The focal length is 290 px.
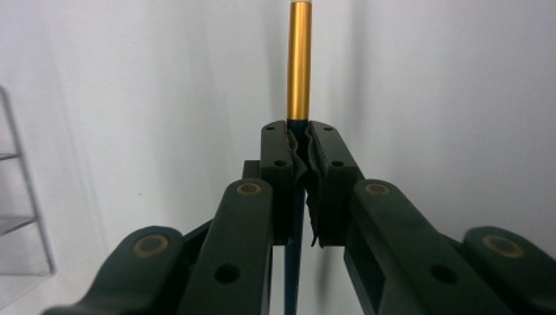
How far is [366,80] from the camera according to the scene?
131 mm

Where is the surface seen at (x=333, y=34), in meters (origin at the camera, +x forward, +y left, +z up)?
(0.129, -0.025, 0.056)

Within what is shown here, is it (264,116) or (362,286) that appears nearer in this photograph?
(362,286)

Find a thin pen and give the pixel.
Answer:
(299, 58)

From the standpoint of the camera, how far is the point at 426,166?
13.5cm

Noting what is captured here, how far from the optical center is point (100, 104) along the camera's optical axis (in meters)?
0.155

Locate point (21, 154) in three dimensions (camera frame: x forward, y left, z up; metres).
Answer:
(0.171, 0.155, 0.002)

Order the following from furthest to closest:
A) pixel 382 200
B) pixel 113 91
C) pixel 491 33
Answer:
pixel 113 91, pixel 491 33, pixel 382 200

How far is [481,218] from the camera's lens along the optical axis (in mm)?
137

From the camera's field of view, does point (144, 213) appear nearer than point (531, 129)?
No

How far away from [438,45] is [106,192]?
189mm

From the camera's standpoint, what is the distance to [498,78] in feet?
0.400

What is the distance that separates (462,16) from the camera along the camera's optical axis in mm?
119

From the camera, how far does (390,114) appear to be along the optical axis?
13.3 cm

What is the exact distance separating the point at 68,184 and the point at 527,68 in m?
0.243

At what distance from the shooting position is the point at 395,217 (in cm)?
6.6

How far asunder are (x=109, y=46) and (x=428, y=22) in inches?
6.05

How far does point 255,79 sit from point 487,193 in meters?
0.123
